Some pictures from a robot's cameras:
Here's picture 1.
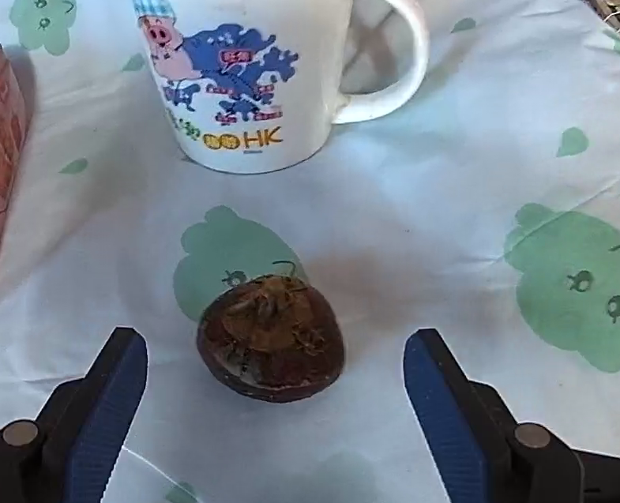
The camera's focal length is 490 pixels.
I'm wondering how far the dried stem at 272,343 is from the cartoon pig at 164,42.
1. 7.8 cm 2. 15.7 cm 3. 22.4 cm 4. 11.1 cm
4
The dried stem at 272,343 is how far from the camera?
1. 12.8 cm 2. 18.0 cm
1
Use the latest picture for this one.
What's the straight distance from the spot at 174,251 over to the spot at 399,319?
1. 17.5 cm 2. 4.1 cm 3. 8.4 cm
3
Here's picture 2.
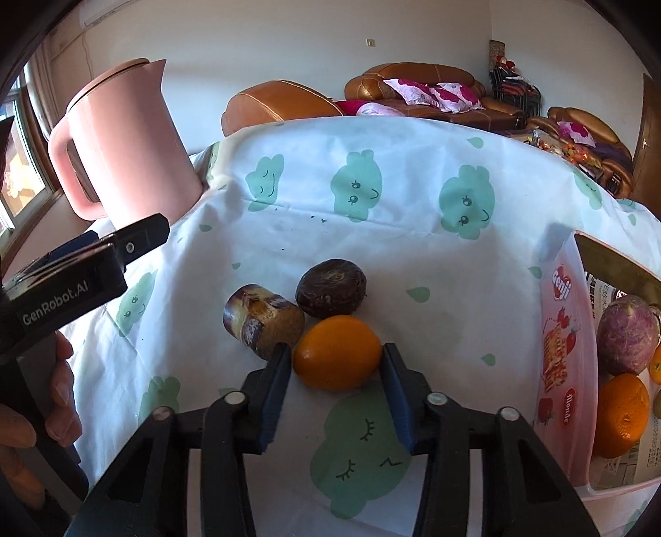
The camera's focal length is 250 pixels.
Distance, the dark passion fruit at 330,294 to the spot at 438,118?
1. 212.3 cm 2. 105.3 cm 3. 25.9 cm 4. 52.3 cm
1
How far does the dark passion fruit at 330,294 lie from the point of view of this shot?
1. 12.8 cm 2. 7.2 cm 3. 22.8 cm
1
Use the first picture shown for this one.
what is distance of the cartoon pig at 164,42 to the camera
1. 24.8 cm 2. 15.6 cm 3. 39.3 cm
2
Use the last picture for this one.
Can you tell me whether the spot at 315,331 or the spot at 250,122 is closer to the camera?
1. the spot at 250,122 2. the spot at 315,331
2
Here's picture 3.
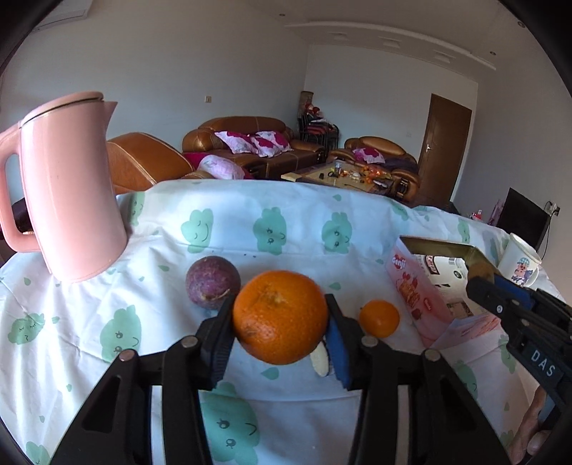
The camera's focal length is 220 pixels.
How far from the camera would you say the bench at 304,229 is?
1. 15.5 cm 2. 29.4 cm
2
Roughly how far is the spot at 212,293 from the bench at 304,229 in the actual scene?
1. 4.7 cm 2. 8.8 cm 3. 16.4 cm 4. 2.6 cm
3
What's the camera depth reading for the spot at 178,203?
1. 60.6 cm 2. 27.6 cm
2
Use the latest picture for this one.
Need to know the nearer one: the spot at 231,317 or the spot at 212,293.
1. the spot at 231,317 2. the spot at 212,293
1
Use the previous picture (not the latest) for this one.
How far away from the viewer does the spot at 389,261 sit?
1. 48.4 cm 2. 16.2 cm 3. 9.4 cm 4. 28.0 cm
2
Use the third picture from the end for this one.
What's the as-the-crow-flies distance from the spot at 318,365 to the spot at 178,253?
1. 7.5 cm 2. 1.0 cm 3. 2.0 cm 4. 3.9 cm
1
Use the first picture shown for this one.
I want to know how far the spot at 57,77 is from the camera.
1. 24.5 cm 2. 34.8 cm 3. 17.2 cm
1
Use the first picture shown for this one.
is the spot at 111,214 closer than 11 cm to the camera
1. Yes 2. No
2
